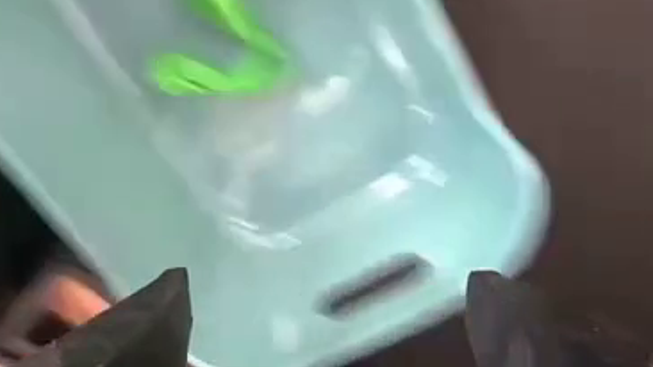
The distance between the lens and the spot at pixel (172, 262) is 17.8 cm.
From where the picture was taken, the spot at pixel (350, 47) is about 18.3 cm away.
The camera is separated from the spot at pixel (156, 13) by 17.6 cm.
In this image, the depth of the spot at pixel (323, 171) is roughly 19.9 cm.
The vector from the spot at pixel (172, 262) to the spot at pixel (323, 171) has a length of 5.9 cm.
